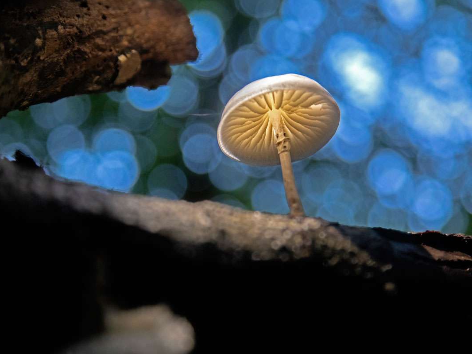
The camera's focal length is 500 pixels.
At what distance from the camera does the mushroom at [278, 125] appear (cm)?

18.5 cm

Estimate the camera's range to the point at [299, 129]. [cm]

20.0 cm

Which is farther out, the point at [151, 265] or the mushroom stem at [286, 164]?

The mushroom stem at [286, 164]

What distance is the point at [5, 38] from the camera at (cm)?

12.7 cm

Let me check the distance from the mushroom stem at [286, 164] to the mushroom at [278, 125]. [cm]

1.9 cm

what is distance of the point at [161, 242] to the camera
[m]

0.100 m

